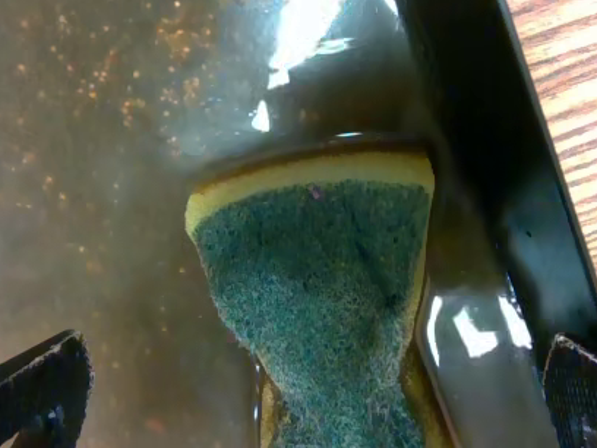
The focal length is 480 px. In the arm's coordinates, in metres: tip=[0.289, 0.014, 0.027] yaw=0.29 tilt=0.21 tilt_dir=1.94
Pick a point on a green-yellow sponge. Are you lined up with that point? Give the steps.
Green-yellow sponge: pixel (315, 265)
Where the gripper would land: (315, 356)
Gap right in the picture ~ 0.000 m
Gap up in the picture ~ 0.019 m
Picture right, in the arm's axes = (cos(yaw), sin(yaw)) = (cos(0.29), sin(0.29)) = (0.958, 0.286)
Picture up, in the arm's axes = (-sin(yaw), cos(yaw)) = (-0.286, 0.958)
Move = gap right * picture right + gap up * picture up = 0.000 * (0.958, 0.286) + 0.019 * (-0.286, 0.958) = (-0.005, 0.018) m
Target = tip + move = (0.289, 0.014) + (-0.005, 0.018) = (0.284, 0.032) m
Length of the move = sqrt((-0.005)**2 + 0.018**2) = 0.019 m
Lined up (within 0.02 m)? 0.019 < 0.02, so yes
